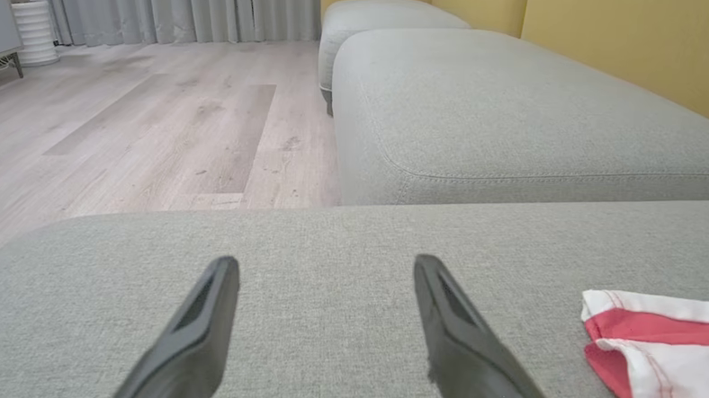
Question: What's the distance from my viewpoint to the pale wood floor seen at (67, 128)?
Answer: about 65.3 inches

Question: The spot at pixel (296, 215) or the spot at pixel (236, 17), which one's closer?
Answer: the spot at pixel (296, 215)

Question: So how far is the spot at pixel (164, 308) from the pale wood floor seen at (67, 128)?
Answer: about 69.4 inches

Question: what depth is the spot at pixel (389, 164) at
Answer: about 23.0 inches

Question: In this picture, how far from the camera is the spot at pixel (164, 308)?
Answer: about 10.0 inches

